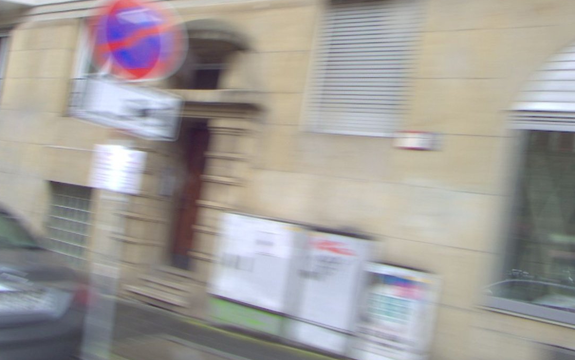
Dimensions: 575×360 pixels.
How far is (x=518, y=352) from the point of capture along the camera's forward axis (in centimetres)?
524

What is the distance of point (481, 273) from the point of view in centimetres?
554

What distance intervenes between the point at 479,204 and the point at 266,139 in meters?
2.92

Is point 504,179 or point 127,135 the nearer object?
point 127,135

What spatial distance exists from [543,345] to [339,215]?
2.58 meters

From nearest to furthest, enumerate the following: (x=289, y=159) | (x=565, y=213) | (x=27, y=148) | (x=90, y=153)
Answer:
1. (x=565, y=213)
2. (x=289, y=159)
3. (x=90, y=153)
4. (x=27, y=148)

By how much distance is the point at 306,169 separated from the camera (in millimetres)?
6813

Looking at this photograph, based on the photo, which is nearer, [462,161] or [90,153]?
[462,161]

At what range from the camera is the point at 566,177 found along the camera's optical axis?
5.61m

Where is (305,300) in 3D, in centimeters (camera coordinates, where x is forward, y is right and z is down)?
(608, 21, 137)

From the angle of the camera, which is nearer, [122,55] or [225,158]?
[122,55]

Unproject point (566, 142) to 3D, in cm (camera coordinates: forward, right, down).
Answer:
(571, 298, -37)

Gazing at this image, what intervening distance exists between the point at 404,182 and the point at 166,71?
3.27 m

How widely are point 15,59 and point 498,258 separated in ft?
31.6

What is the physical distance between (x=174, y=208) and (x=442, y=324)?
184 inches

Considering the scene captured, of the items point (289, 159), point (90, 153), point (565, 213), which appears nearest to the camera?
point (565, 213)

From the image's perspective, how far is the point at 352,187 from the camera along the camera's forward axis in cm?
644

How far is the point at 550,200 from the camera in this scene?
565cm

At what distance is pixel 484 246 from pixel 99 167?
6240mm

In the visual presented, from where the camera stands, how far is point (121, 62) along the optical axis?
3738mm

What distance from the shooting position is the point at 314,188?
6704 mm

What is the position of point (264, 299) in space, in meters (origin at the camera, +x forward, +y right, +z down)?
(6.34, -0.29, 1.42)

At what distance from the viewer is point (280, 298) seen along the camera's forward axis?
6.21 metres
